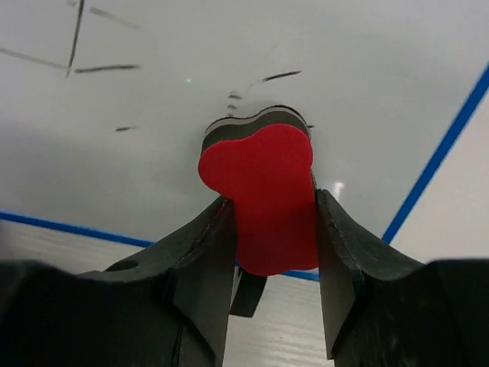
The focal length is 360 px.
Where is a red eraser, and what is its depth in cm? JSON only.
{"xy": [259, 164], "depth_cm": 12.8}
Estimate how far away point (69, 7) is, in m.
0.123
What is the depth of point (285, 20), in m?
0.130
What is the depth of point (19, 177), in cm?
16.4
